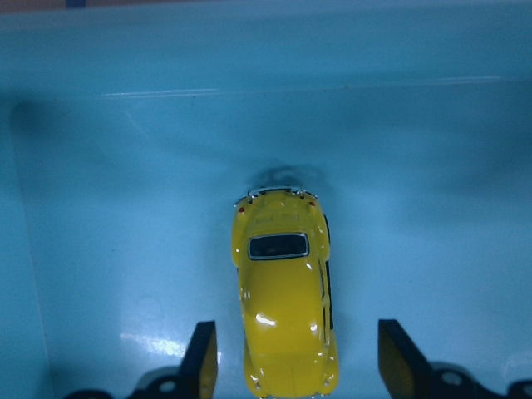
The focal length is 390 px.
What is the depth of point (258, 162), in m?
0.195
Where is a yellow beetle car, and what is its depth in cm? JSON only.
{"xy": [279, 244], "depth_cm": 16.4}
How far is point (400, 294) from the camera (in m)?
0.204
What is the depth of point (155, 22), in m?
0.116
